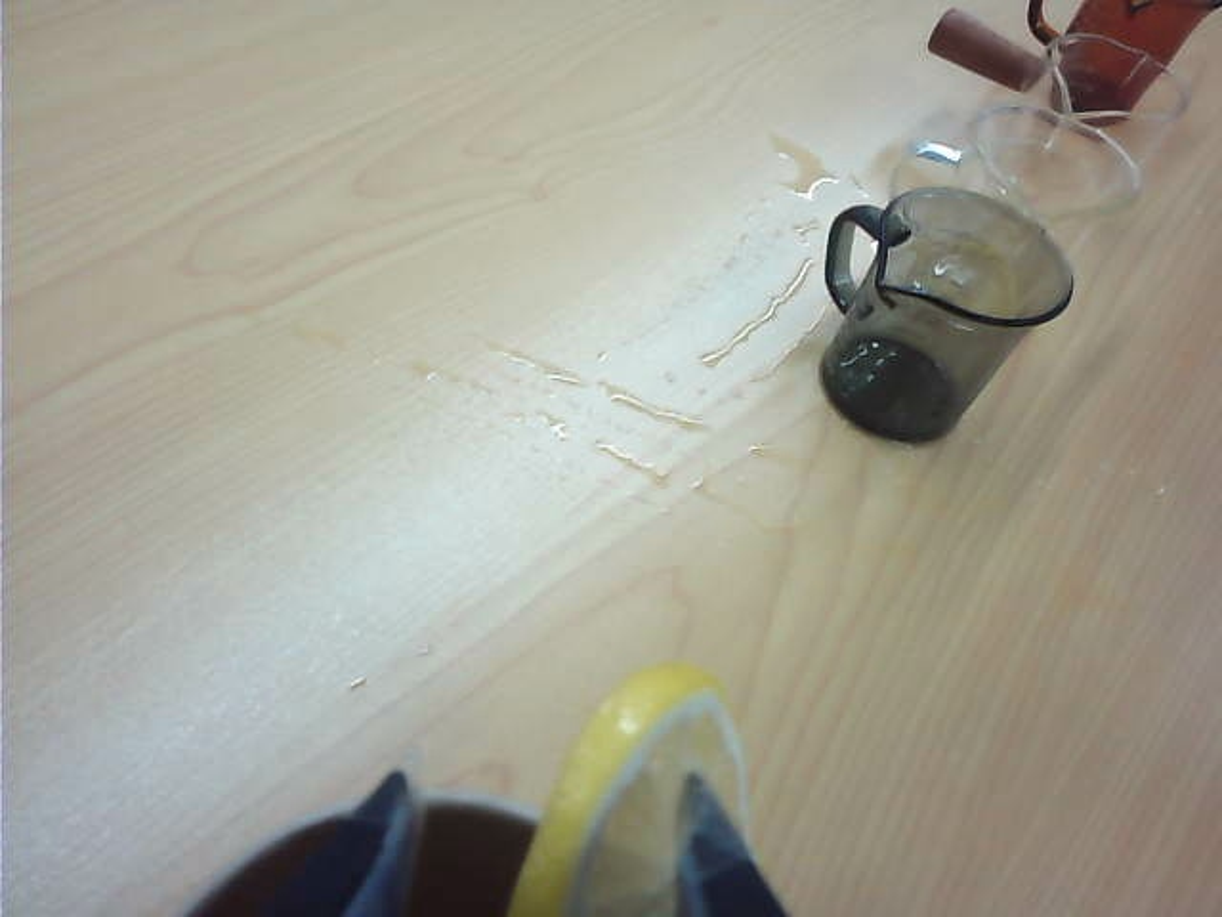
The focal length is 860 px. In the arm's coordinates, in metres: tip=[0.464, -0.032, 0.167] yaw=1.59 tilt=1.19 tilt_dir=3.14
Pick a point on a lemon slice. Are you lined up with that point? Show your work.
Lemon slice: at (608, 858)
Spot straight below the gripper: (542, 827)
Offset right in the image ≈ 0.008 m
Offset up in the image ≈ -0.001 m
Image right, in the arm's axes = (cos(yaw), sin(yaw)) = (cos(1.59), sin(1.59)) = (-0.019, 1.000)
Image up, in the arm's axes = (-sin(yaw), cos(yaw)) = (-1.000, -0.019)
Move = offset right × image right + offset up × image up = 0.008 × (-0.019, 1.000) + (-0.001) × (-1.000, -0.019) = (0.001, 0.008) m
Goal = tip + move = (0.464, -0.032) + (0.001, 0.008) = (0.465, -0.024) m
Distance to move = √(0.001² + 0.008²) = 0.008 m
Lined up (within 0.02 m)? 0.008 < 0.02, so yes
